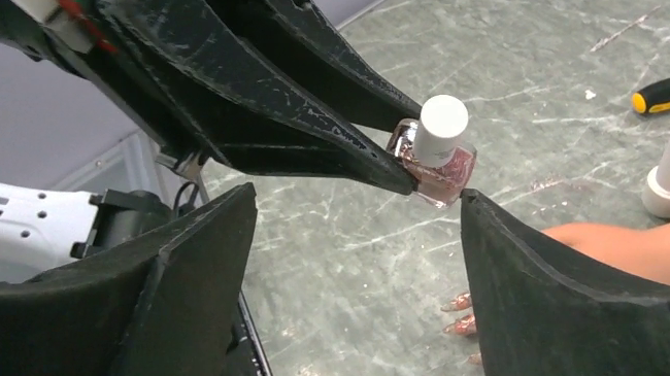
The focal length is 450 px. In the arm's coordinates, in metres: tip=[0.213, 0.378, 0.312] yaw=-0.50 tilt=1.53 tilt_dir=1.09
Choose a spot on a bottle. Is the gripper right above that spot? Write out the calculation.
Bottle: pixel (427, 144)
Going straight down, the gripper lands at: (475, 370)
Gap right in the image ~ 0.025 m (measured parallel to the ground, though from here the point appears left of the landing spot)
Gap up in the image ~ 0.016 m
Image right, in the arm's axes = (cos(yaw), sin(yaw)) = (cos(-0.50), sin(-0.50)) = (0.878, -0.479)
Image up, in the arm's axes = (-sin(yaw), cos(yaw)) = (0.479, 0.878)
Move = gap right * image right + gap up * image up = 0.025 * (0.878, -0.479) + 0.016 * (0.479, 0.878) = (0.030, 0.002) m
New position = tip + move = (0.213, 0.378) + (0.030, 0.002) = (0.243, 0.380) m
Distance to move = sqrt(0.030**2 + 0.002**2) = 0.030 m
Lined up (within 0.02 m)? 0.030 >= 0.02, so no
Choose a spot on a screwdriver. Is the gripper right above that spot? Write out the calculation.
Screwdriver: pixel (658, 98)
Going straight down, the gripper lands at: (475, 370)
Gap right in the image ~ 0.212 m
Gap up in the image ~ 0.224 m
Image right, in the arm's axes = (cos(yaw), sin(yaw)) = (cos(-0.50), sin(-0.50)) = (0.878, -0.479)
Image up, in the arm's axes = (-sin(yaw), cos(yaw)) = (0.479, 0.878)
Move = gap right * image right + gap up * image up = 0.212 * (0.878, -0.479) + 0.224 * (0.479, 0.878) = (0.293, 0.095) m
New position = tip + move = (0.213, 0.378) + (0.293, 0.095) = (0.506, 0.473) m
Distance to move = sqrt(0.293**2 + 0.095**2) = 0.308 m
Lined up (within 0.02 m)? 0.308 >= 0.02, so no
